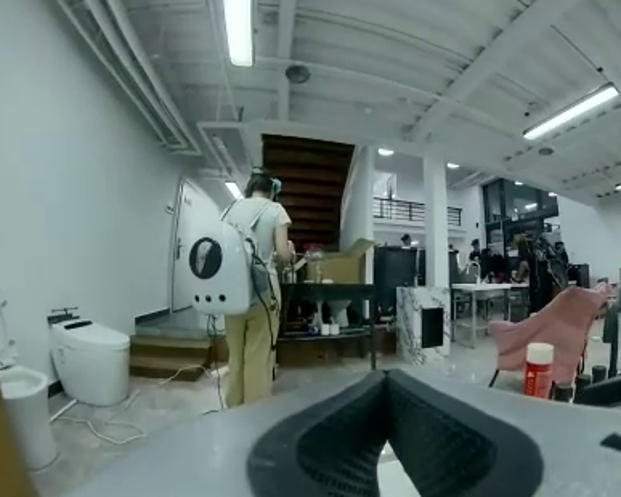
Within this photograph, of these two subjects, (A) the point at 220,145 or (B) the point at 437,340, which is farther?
(A) the point at 220,145

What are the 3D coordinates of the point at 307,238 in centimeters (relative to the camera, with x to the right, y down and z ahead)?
(-6.7, -20.4, 480.9)

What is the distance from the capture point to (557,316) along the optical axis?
0.909m

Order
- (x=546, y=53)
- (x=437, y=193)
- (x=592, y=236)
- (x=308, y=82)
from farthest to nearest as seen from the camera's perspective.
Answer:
(x=592, y=236)
(x=437, y=193)
(x=308, y=82)
(x=546, y=53)

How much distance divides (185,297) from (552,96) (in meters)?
6.126

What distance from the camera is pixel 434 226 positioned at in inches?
113.49

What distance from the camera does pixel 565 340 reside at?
87.5 cm

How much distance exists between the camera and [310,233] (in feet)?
15.673

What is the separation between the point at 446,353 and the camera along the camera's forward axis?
89.22 inches

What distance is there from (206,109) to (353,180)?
240.5 centimetres

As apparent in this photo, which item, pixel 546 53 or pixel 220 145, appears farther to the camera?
pixel 220 145

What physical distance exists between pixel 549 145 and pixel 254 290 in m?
4.391

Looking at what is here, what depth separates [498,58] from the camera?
4.295 ft

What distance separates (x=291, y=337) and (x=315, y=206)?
2588 millimetres

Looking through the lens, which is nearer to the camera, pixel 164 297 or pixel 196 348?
pixel 196 348

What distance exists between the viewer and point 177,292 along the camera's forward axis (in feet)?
13.121

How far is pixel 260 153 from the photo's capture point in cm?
351.5

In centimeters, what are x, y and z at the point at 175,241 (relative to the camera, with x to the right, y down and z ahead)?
(-217.7, -11.4, 389.1)

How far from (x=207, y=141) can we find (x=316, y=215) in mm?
2194

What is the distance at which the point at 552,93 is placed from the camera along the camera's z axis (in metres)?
1.519

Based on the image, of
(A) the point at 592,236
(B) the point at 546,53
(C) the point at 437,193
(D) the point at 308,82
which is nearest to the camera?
(B) the point at 546,53

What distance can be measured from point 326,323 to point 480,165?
3.402 meters

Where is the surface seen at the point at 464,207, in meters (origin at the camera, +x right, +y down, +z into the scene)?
(3.720, -1.047, 5.081)
